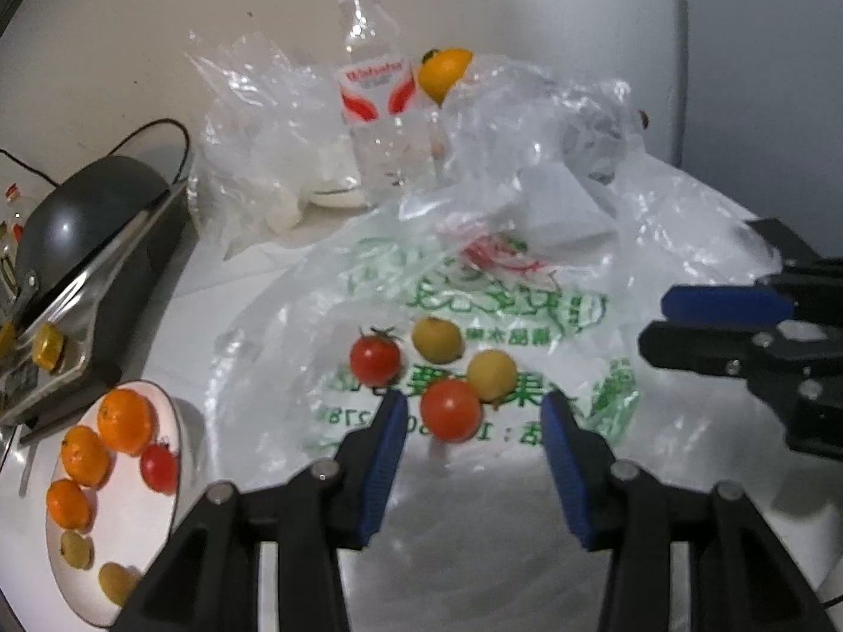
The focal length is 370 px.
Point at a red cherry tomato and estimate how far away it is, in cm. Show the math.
Position in the image: (373, 357)
Edge pixels: (359, 337), (391, 381)
Span in the image = sqrt((391 - 359)**2 + (381 - 337)**2) = 54 px
Actual span ~ 2.8 cm
Depth = focal length * actual span / span in the image = 370 * 2.8 / 54 = 19.2 cm
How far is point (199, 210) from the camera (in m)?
0.28
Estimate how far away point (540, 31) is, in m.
0.50
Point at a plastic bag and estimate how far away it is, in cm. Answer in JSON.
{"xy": [273, 147], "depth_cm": 23.7}
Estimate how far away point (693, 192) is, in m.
0.20
